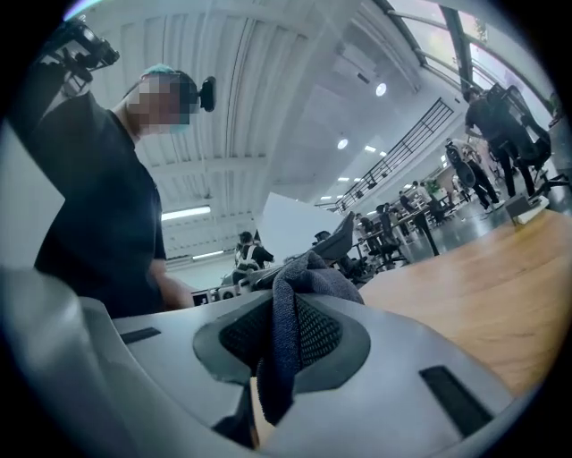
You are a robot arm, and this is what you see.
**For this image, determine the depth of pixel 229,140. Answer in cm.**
Its depth is about 164.9 cm.

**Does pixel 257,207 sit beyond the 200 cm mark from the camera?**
Yes

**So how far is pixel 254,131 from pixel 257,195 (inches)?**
My estimate is 53.0 in.

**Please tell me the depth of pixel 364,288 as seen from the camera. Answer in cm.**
I'd say 71.8 cm.

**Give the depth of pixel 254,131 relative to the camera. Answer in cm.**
It's about 168.1 cm away.

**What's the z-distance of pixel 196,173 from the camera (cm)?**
Depth: 176.3 cm.

